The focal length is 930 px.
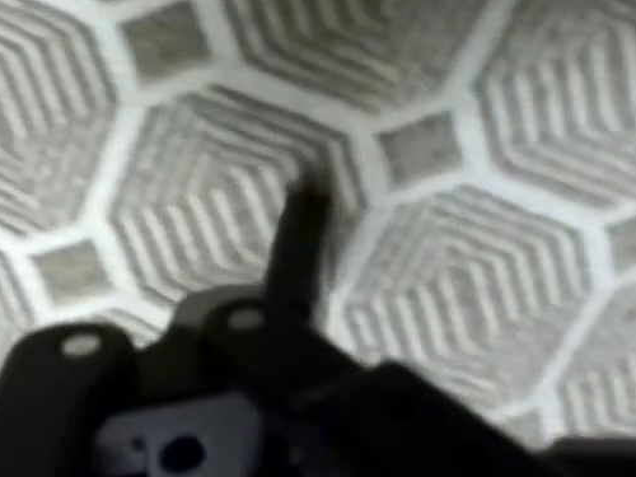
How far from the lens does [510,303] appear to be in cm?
16.6

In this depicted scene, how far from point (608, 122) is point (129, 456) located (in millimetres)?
90

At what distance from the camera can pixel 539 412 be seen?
0.18 m

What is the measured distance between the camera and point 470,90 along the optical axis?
0.488ft

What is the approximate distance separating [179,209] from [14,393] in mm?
63

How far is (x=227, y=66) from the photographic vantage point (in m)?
0.15

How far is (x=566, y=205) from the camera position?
157mm

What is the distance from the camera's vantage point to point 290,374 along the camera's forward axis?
0.346 feet

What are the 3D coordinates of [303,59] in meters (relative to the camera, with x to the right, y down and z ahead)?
(-0.002, -0.029, 0.148)

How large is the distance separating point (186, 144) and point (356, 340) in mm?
47

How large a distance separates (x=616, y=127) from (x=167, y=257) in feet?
0.26

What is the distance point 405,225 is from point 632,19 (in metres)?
0.05

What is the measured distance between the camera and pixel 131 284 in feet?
0.56

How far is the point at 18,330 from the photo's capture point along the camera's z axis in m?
0.18

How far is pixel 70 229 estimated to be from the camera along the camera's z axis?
0.544 ft

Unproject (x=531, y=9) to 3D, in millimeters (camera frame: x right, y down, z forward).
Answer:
(34, -36, 142)

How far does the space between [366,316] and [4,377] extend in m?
0.08

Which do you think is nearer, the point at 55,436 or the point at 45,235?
the point at 55,436

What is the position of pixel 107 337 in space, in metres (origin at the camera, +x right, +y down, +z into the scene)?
(-0.024, 0.011, 0.113)

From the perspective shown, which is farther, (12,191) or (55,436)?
(12,191)

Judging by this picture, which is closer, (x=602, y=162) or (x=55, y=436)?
(x=55, y=436)
